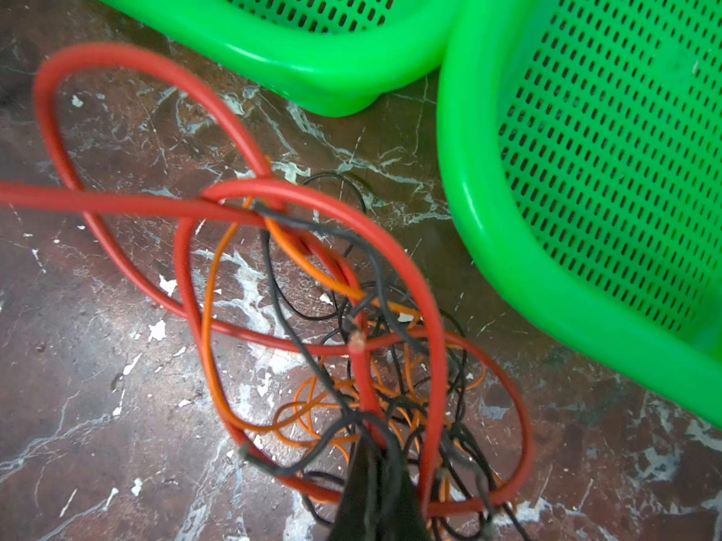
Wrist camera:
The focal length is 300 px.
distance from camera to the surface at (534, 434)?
Roughly 18.5 centimeters.
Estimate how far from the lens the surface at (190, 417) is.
Roughly 17.7 centimeters.
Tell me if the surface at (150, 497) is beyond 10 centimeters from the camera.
Yes.
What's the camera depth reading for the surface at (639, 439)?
Roughly 18.8 centimeters.
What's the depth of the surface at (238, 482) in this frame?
Roughly 17.7 centimeters.
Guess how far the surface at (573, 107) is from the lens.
Roughly 17.7 centimeters.
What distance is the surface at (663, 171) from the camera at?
Roughly 18.1 centimeters.
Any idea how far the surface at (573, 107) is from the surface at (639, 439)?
Roughly 20.1 centimeters.
